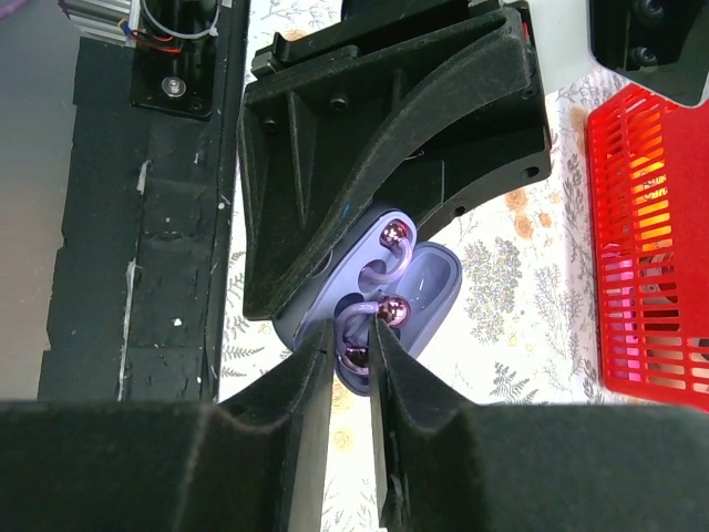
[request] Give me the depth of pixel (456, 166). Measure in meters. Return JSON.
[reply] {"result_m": 0.174}
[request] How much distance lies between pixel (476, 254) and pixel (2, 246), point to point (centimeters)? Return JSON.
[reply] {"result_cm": 44.6}
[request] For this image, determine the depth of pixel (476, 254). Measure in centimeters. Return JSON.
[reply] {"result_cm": 50.3}
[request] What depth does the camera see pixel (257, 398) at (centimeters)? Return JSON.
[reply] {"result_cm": 8.0}
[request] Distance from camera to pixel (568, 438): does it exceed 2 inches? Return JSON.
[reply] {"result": false}
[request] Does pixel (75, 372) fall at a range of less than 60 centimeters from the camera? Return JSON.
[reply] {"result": true}
